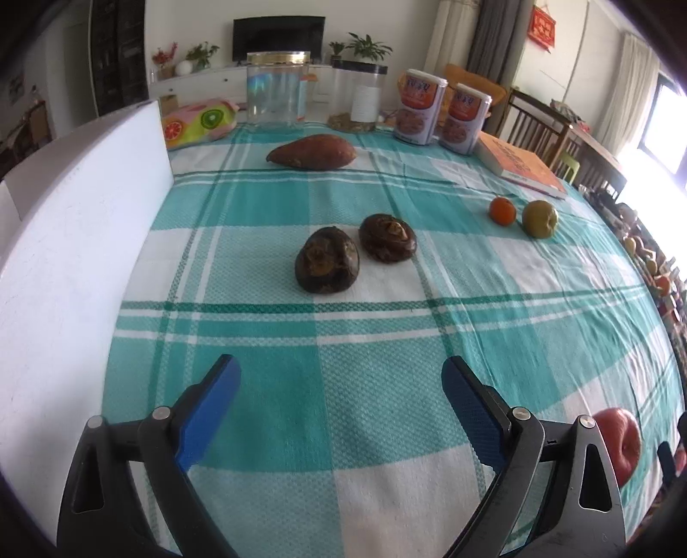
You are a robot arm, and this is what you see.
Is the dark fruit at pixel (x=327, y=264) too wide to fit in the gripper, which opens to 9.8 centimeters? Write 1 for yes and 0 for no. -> 0
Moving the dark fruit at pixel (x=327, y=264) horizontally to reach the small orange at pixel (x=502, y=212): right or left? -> right
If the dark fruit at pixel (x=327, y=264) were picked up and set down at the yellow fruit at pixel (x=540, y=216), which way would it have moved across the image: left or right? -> right
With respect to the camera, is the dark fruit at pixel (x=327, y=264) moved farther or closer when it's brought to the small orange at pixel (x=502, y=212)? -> farther
